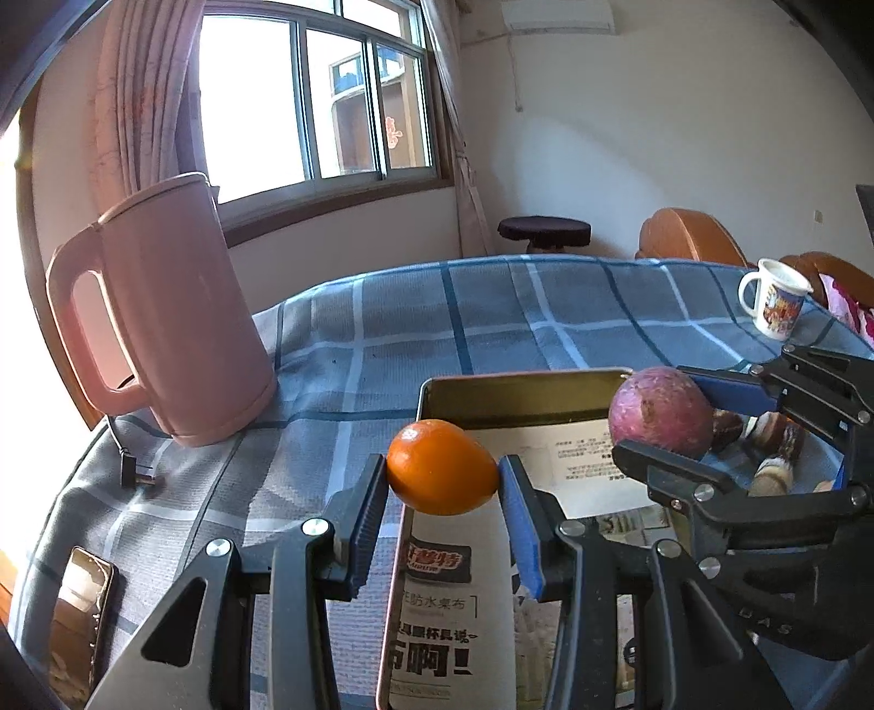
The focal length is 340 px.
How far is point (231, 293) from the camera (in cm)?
25.4
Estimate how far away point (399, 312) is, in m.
0.357
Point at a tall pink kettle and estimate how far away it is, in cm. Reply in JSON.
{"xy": [175, 317], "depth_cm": 20.5}
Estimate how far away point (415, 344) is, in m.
0.337
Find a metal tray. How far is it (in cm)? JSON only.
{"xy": [519, 391], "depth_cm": 22.4}
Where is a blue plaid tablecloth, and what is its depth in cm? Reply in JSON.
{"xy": [492, 312], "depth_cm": 35.4}
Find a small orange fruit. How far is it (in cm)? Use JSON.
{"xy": [441, 467], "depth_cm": 10.5}
